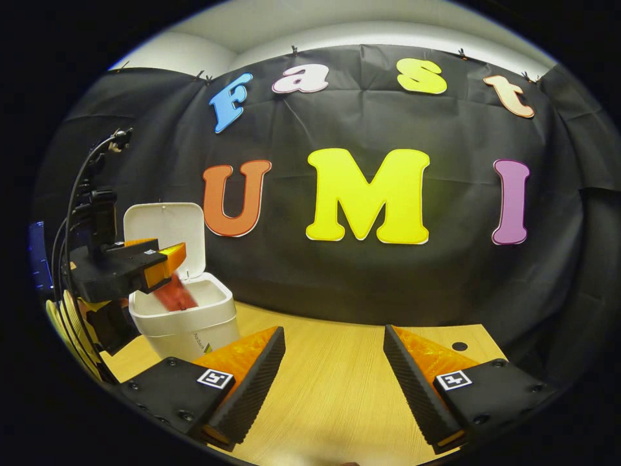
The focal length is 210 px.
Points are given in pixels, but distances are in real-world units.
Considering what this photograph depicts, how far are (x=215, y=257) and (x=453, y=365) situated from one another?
33.98 inches

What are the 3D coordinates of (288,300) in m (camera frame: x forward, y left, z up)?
(0.696, 0.082, -0.270)

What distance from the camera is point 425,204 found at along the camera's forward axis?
49.5cm

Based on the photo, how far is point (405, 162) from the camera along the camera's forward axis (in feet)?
1.657

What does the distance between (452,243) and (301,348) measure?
556mm

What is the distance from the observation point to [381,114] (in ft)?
1.726

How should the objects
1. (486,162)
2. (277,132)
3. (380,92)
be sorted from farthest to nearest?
(277,132)
(380,92)
(486,162)

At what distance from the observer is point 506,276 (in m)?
0.417

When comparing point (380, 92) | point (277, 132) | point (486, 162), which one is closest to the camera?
point (486, 162)

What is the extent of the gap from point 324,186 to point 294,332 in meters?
0.534

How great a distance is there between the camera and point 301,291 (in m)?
0.669

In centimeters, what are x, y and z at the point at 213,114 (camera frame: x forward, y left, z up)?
(78.8, 51.0, 66.1)

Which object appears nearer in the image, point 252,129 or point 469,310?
point 469,310

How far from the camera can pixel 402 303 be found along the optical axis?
0.565 meters

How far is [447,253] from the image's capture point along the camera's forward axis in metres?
0.482

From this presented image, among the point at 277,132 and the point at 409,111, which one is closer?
the point at 409,111

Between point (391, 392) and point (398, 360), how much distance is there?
404mm

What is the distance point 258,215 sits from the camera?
2.318ft

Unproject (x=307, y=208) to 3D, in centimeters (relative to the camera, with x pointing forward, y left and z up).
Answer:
(63.3, 1.0, 8.7)

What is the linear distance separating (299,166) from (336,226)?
0.833 ft

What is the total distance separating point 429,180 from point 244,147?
0.675 m

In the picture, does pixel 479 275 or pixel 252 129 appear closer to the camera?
pixel 479 275

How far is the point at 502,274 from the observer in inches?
16.63
